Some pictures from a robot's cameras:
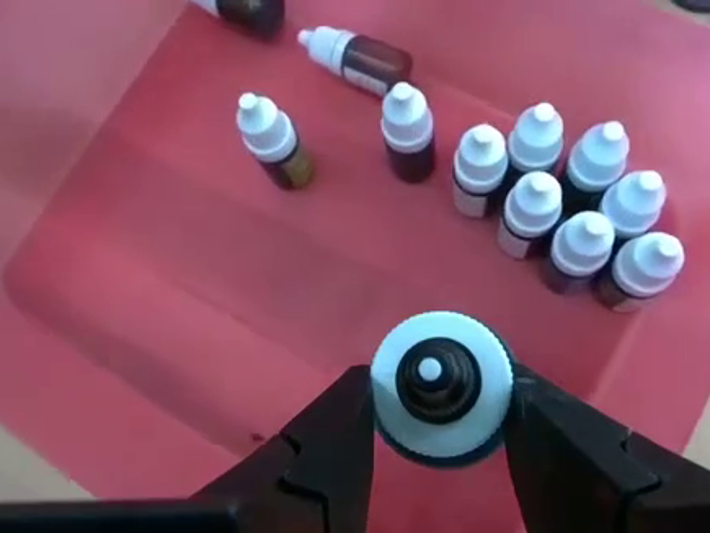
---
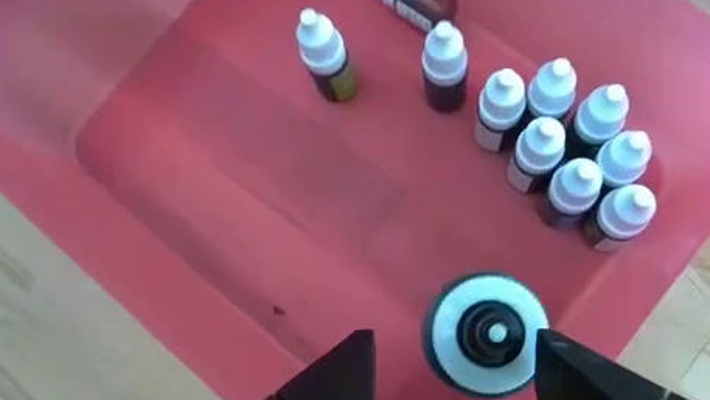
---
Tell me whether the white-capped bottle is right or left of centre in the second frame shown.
right
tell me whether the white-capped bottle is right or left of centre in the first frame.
right
